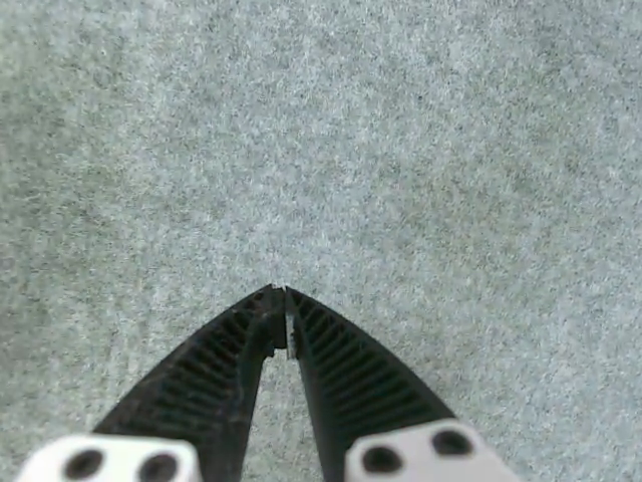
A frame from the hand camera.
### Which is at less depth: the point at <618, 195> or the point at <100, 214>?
the point at <100, 214>

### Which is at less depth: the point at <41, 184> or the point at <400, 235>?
the point at <41, 184>

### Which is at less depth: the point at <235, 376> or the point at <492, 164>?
the point at <235, 376>

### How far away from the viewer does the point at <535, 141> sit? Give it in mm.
219 mm

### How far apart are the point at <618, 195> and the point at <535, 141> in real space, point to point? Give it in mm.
56 mm

